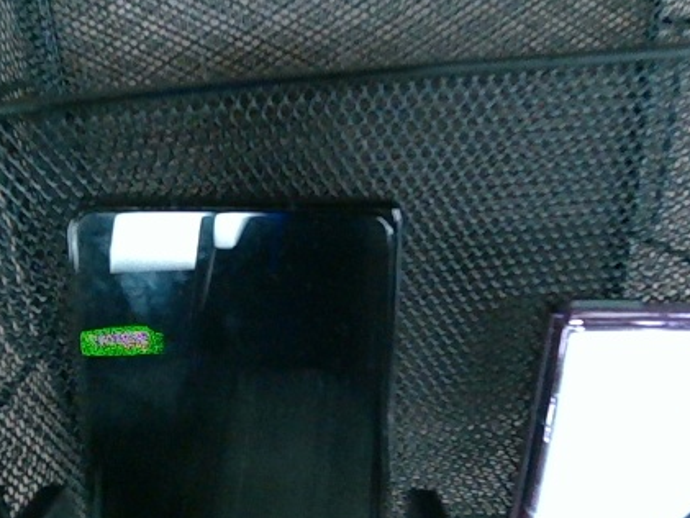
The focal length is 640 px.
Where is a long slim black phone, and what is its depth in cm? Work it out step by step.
Location: (231, 376)
Edge pixels: (84, 435), (385, 435)
Apparent size = 385 − 84 = 301 px
Actual size ≈ 7.2 cm
Depth = focal length × actual size ÷ apparent size = 640 × 7.2 ÷ 301 = 15.3 cm
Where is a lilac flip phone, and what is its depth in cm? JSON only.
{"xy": [677, 456], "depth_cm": 15.6}
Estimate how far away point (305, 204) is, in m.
0.134
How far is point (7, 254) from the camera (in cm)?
18.7
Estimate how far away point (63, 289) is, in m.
0.138
